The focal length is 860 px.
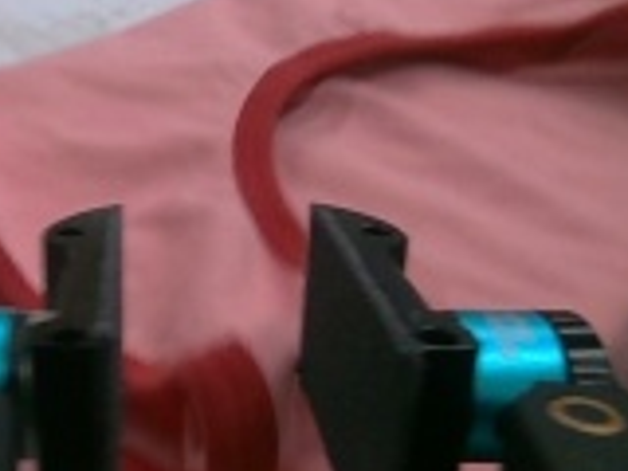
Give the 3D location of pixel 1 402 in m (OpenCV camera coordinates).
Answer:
(-0.027, 0.014, 0.069)

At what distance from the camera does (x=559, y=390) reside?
8.2 cm

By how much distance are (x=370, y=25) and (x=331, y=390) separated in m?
0.215

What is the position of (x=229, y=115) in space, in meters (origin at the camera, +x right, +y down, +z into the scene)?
(-0.024, -0.033, 0.240)

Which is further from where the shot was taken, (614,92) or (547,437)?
(614,92)

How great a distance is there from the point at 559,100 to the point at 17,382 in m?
0.238

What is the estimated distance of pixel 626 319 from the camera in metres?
0.212

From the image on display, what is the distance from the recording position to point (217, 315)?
174 mm

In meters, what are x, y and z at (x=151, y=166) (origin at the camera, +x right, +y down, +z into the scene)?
(-0.042, -0.017, 0.214)

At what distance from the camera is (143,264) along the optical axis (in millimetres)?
186

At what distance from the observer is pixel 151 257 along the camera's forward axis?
188mm

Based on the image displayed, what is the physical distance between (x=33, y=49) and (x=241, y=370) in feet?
0.577

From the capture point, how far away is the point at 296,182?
0.744ft

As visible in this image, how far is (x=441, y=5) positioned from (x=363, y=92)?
73 mm

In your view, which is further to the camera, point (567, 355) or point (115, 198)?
point (115, 198)

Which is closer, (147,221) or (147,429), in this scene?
(147,429)

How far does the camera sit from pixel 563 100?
28.6cm

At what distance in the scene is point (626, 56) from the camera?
0.309 metres

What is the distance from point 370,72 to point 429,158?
0.141ft

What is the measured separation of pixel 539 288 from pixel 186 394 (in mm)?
105

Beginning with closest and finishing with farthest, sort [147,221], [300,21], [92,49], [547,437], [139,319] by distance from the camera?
[547,437] < [139,319] < [147,221] < [92,49] < [300,21]

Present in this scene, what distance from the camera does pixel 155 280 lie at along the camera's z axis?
0.596ft

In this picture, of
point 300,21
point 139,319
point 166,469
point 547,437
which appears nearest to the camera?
point 547,437
